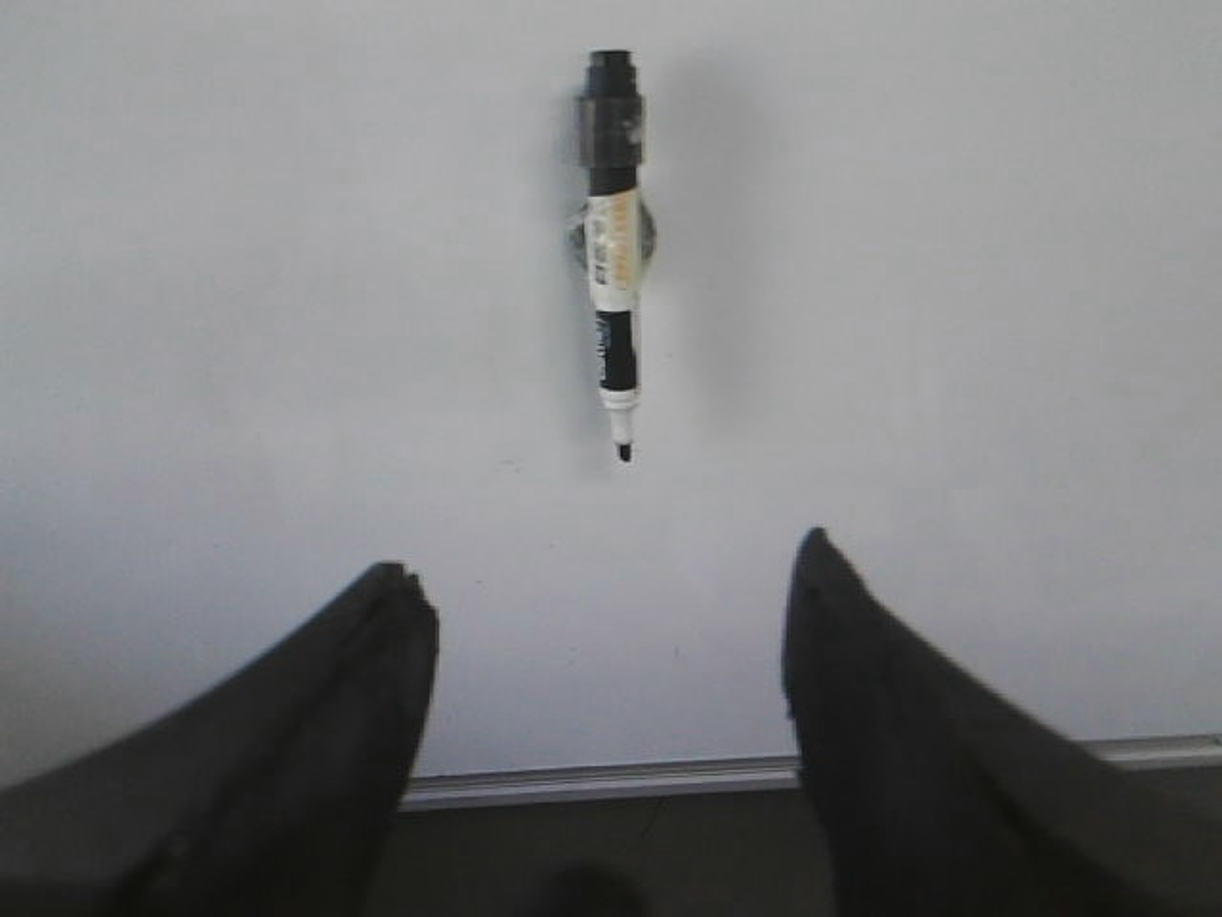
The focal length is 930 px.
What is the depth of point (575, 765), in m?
0.421
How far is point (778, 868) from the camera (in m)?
0.404
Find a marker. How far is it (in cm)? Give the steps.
Position in the image: (608, 106)
Edges: (611, 50), (611, 430)
Span in the image = 430 - 50 = 380 px
Actual span ~ 12.5 cm
Distance = focal length * actual span / span in the image = 930 * 12.5 / 380 = 30.6 cm
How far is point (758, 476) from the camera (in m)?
0.366
